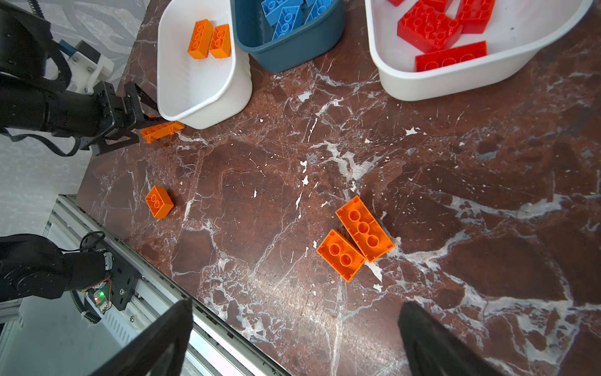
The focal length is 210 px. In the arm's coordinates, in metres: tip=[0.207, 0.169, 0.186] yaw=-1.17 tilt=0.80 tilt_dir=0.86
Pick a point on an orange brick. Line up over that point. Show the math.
Orange brick: pixel (372, 240)
Where the gripper would land: (349, 268)
Offset right in the picture ≈ 0.027 m
Offset up in the picture ≈ 0.029 m
Picture right, in the arm's axes = (cos(yaw), sin(yaw)) = (cos(-1.17), sin(-1.17)) = (0.390, -0.921)
Picture up, in the arm's axes = (-sin(yaw), cos(yaw)) = (0.921, 0.390)
Move = offset right × picture right + offset up × picture up = 0.027 × (0.390, -0.921) + 0.029 × (0.921, 0.390) = (0.037, -0.014) m
New position = tip + move = (0.207, 0.169) + (0.037, -0.014) = (0.244, 0.155) m
Length of the move = √(0.037² + (-0.014)²) = 0.040 m
Lined up before the move (within 0.02 m)? 0.040 ≥ 0.02, so no
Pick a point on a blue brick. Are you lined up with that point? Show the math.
Blue brick: pixel (274, 12)
Where the gripper would land: (349, 268)
Offset right in the picture ≈ -0.094 m
Offset up in the picture ≈ 0.370 m
Picture right, in the arm's axes = (cos(yaw), sin(yaw)) = (cos(-1.17), sin(-1.17)) = (0.390, -0.921)
Picture up, in the arm's axes = (-sin(yaw), cos(yaw)) = (0.921, 0.390)
Move = offset right × picture right + offset up × picture up = -0.094 × (0.390, -0.921) + 0.370 × (0.921, 0.390) = (0.304, 0.231) m
New position = tip + move = (0.207, 0.169) + (0.304, 0.231) = (0.511, 0.400) m
Length of the move = √(0.304² + 0.231²) = 0.382 m
Lined up (within 0.02 m)? 0.382 ≥ 0.02, so no
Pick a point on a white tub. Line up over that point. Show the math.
White tub: pixel (526, 24)
Where the gripper would land: (349, 268)
Offset right in the picture ≈ 0.195 m
Offset up in the picture ≈ 0.235 m
Picture right, in the arm's axes = (cos(yaw), sin(yaw)) = (cos(-1.17), sin(-1.17)) = (0.390, -0.921)
Picture up, in the arm's axes = (-sin(yaw), cos(yaw)) = (0.921, 0.390)
Move = offset right × picture right + offset up × picture up = 0.195 × (0.390, -0.921) + 0.235 × (0.921, 0.390) = (0.292, -0.088) m
New position = tip + move = (0.207, 0.169) + (0.292, -0.088) = (0.499, 0.081) m
Length of the move = √(0.292² + (-0.088)²) = 0.305 m
Lined up before the move (within 0.02 m)? 0.305 ≥ 0.02, so no
